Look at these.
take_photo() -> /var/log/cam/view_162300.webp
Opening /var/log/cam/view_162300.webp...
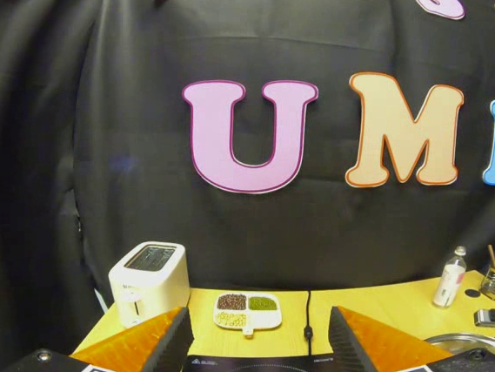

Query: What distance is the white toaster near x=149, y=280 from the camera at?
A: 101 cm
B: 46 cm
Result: B: 46 cm
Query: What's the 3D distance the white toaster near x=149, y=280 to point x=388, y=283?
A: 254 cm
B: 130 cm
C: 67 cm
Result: C: 67 cm
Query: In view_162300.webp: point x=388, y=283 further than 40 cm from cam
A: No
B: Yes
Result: B: Yes
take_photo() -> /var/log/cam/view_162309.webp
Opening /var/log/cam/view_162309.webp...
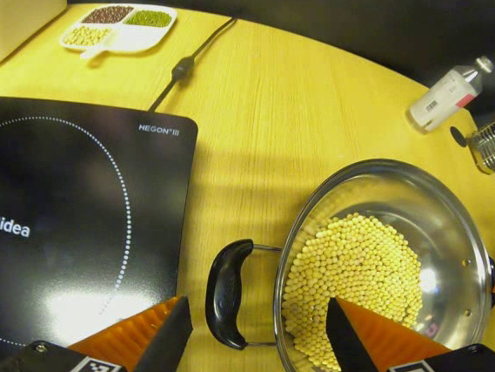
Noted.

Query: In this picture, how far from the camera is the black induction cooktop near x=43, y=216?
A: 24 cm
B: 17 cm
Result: B: 17 cm
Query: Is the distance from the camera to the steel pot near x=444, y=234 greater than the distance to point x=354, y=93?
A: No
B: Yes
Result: A: No
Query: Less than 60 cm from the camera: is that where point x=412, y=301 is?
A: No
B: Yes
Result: B: Yes
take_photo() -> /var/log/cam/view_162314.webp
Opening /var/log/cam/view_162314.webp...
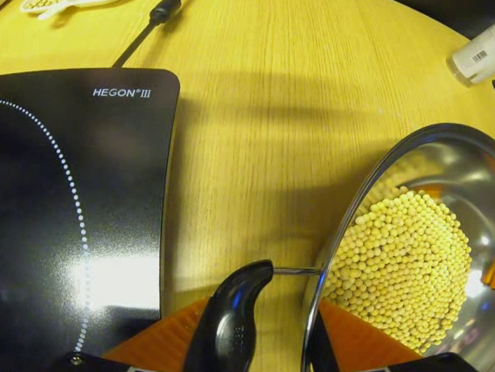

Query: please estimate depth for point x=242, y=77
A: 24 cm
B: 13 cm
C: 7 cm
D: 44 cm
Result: A: 24 cm
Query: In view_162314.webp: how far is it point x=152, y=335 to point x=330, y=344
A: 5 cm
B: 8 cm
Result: B: 8 cm
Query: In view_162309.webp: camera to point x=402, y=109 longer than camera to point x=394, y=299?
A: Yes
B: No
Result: A: Yes
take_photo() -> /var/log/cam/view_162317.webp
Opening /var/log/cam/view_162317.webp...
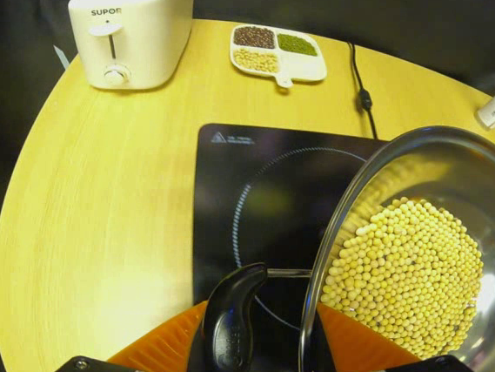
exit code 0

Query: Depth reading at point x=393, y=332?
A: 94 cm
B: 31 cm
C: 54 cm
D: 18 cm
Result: D: 18 cm
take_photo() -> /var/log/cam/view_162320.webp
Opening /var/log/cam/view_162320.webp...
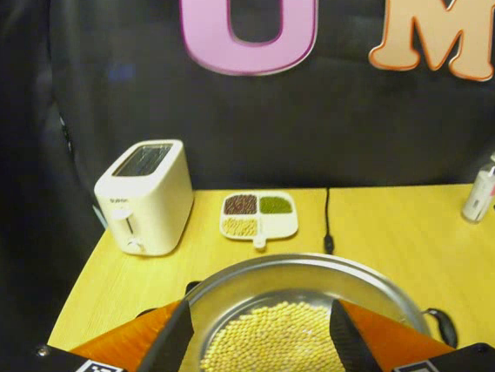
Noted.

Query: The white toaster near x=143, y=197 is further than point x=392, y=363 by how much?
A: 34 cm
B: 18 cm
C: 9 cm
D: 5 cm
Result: A: 34 cm
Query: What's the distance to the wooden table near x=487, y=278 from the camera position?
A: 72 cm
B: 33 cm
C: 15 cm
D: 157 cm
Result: B: 33 cm
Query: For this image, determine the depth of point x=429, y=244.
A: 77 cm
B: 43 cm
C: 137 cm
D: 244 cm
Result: B: 43 cm
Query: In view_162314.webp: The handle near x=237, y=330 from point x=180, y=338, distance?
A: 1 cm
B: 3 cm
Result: B: 3 cm
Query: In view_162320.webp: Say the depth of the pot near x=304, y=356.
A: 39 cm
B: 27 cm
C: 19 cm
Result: B: 27 cm
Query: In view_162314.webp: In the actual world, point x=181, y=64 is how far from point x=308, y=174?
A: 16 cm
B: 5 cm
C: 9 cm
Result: A: 16 cm
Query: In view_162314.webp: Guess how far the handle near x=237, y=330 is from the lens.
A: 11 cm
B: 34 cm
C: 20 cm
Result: A: 11 cm
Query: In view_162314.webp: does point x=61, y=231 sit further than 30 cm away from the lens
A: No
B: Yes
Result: A: No
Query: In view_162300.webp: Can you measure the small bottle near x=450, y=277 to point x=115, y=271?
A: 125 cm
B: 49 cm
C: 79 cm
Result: C: 79 cm
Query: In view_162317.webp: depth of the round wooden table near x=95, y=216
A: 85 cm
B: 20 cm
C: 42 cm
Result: B: 20 cm
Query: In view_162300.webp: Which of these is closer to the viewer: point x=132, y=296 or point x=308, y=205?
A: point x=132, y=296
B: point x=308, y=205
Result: A: point x=132, y=296
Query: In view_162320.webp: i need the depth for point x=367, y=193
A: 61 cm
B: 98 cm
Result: A: 61 cm
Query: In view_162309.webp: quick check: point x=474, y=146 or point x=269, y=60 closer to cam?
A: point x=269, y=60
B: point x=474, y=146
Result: A: point x=269, y=60
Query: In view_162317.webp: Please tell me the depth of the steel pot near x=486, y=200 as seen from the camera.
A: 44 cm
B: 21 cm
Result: B: 21 cm
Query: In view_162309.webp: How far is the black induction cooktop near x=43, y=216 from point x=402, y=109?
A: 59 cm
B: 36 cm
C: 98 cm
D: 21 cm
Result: A: 59 cm
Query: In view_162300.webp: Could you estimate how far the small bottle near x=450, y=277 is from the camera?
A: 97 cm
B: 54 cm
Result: B: 54 cm
